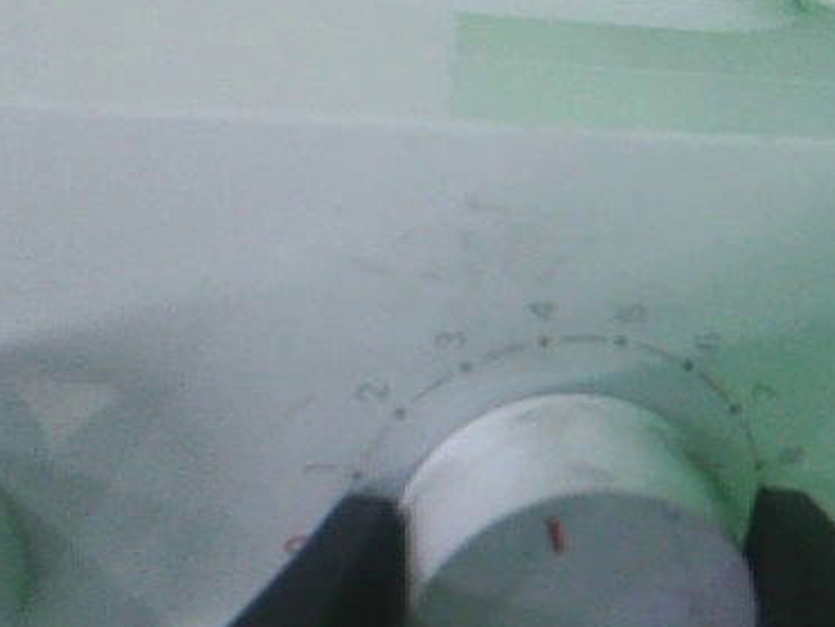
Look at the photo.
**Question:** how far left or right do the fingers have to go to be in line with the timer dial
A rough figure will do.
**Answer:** right: 2 mm

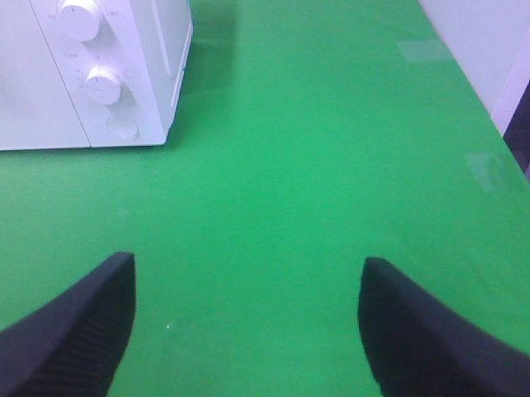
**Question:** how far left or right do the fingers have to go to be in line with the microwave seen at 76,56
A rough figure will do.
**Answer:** left: 167 mm

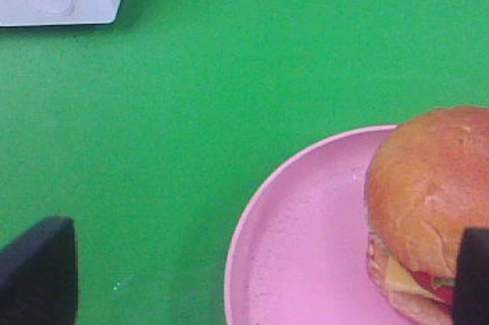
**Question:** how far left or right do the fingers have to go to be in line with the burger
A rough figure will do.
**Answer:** right: 94 mm

